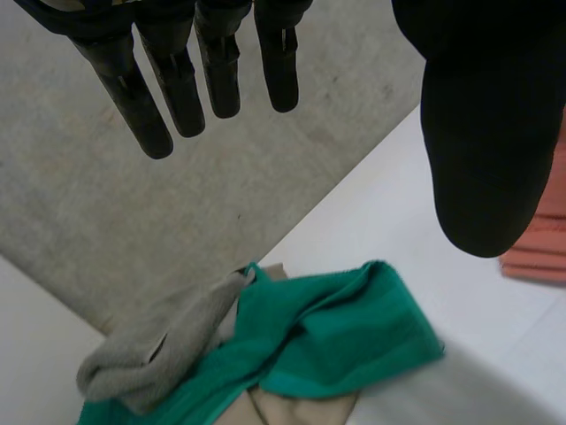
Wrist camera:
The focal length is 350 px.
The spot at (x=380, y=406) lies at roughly 0.26 m from the camera.
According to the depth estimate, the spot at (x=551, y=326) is 0.22 m from the camera.
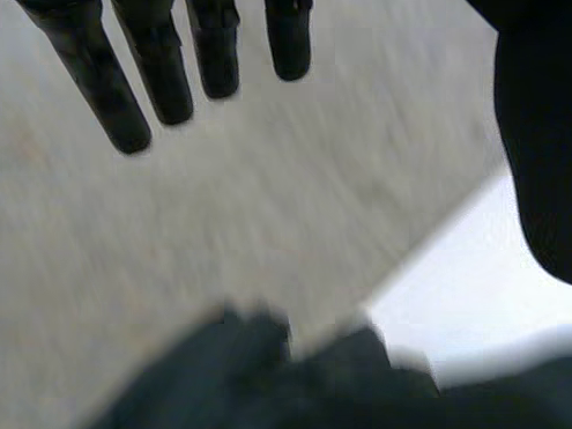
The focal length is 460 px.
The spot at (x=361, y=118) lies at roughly 0.59 m from the camera.
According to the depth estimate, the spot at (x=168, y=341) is 0.52 m from the camera.
